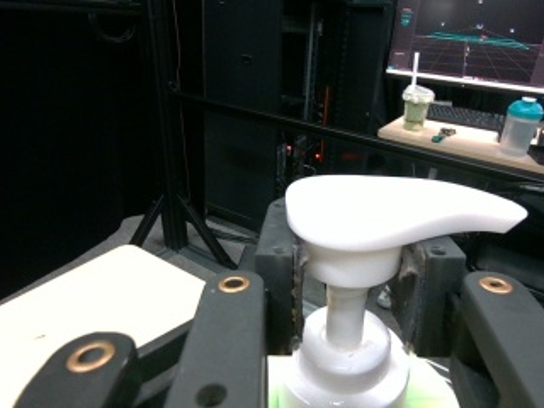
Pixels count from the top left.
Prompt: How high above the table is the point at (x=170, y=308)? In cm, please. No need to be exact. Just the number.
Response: 0

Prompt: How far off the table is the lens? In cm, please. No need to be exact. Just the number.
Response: 44

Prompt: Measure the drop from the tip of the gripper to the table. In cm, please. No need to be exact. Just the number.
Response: 39

